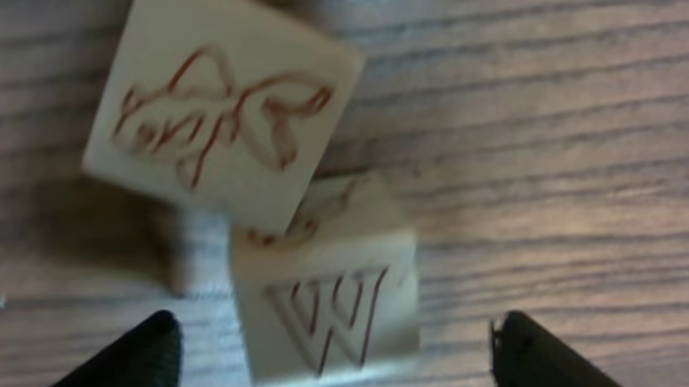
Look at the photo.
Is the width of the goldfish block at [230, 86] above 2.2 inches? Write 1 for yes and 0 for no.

0

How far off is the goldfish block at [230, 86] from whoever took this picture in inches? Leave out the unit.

2.5

